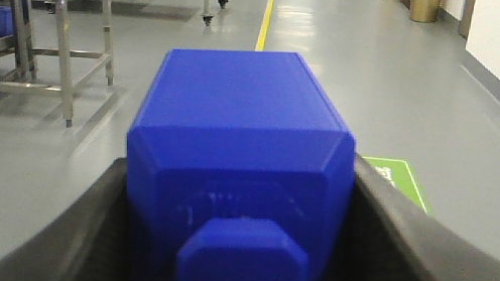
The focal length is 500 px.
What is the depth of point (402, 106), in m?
2.796
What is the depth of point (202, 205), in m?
0.090
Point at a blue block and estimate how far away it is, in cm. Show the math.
Pixel: (237, 136)
Endpoints: (128, 183), (352, 177)
Size in the image = √((352 − 128)² + (183 − 177)²) = 224 px
Physical size ≈ 4.4 cm
Depth = focal length × physical size / size in the image = 500 × 4.4 / 224 = 9.8 cm
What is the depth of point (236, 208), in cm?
9.0
